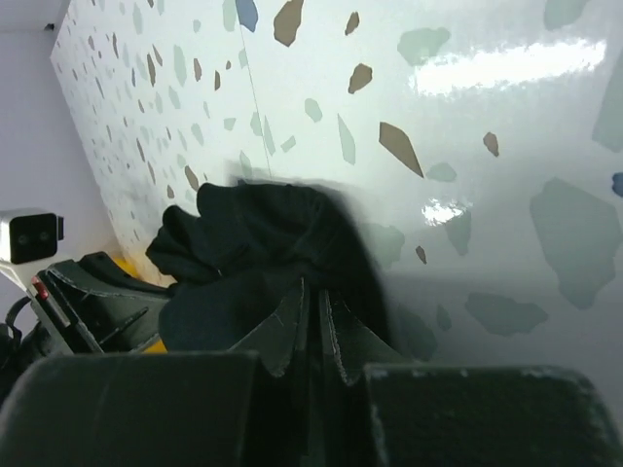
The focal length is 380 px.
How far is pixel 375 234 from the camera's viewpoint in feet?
0.398

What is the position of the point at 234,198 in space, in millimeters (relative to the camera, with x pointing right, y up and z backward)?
(-39, 18, -174)

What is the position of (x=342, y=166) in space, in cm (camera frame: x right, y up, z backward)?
(0.7, 2.3, -12.2)

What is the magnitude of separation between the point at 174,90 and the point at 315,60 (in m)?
0.129

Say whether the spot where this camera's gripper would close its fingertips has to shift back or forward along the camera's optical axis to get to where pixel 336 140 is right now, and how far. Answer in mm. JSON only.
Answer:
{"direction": "back", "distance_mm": 29}

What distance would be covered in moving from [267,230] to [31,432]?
0.420 feet

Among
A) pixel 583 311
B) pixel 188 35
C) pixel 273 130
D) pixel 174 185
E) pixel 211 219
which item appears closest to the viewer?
pixel 583 311

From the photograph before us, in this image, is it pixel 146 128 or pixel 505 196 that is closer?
pixel 505 196

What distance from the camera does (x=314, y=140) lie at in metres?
0.128

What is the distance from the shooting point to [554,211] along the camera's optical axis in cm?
7.6

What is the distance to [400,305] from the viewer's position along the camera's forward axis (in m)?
0.124

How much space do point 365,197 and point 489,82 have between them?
0.165ft

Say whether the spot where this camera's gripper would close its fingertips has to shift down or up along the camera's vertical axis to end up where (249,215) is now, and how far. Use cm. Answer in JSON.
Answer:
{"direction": "up", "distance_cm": 2.8}

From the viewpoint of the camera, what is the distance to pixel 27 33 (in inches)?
20.36

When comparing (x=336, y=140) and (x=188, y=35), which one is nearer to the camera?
(x=336, y=140)

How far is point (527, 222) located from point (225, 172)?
151 mm

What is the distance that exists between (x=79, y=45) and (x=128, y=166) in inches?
4.73

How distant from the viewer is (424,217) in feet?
0.337

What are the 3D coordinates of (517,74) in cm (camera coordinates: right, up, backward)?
(3.8, 3.1, -7.2)

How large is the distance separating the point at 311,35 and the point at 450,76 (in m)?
0.049

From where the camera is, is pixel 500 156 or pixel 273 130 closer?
pixel 500 156

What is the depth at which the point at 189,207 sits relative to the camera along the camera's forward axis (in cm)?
26.6

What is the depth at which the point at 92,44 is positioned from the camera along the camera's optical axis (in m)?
0.318

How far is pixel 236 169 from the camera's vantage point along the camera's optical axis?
18.5 centimetres

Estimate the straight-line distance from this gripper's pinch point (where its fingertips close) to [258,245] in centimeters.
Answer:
3.6

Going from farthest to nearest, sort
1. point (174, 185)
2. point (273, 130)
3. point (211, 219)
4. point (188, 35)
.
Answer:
1. point (174, 185)
2. point (211, 219)
3. point (188, 35)
4. point (273, 130)

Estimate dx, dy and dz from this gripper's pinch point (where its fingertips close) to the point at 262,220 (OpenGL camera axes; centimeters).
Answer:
(-2.2, 2.6, -0.8)
